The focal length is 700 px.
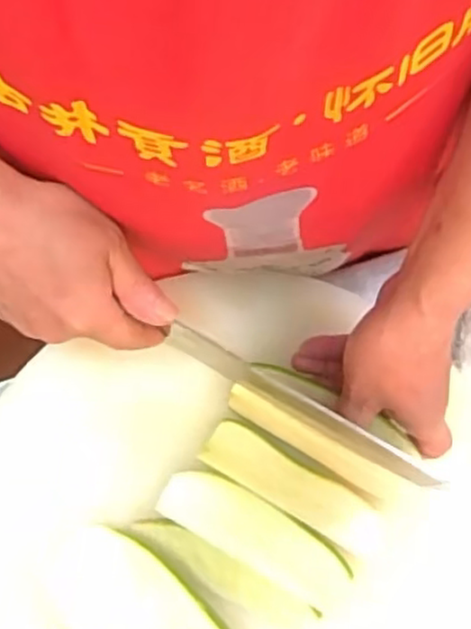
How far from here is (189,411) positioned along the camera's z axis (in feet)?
1.75

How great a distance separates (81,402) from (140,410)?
0.04 metres

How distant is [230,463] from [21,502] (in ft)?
0.49

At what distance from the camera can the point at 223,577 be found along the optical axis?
1.695 feet

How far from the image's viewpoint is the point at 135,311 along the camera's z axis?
40.8cm

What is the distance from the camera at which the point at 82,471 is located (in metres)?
0.52

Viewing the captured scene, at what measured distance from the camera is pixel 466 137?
1.292 feet

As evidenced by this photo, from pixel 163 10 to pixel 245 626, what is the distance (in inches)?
17.10

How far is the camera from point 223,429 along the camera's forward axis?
52.4 centimetres

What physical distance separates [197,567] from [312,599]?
0.08m

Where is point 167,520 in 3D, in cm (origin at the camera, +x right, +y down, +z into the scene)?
(-4.6, 13.9, 51.5)

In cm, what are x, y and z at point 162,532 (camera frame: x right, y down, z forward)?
(-5.0, 14.8, 51.8)

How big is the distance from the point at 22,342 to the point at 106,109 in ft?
4.15

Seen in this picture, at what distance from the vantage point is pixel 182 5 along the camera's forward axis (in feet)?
0.67

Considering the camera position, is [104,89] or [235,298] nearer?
[104,89]

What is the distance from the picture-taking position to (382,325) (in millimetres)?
424

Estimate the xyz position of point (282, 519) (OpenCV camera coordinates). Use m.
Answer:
(0.034, 0.140, 0.517)

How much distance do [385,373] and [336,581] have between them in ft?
0.54

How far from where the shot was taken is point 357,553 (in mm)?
512
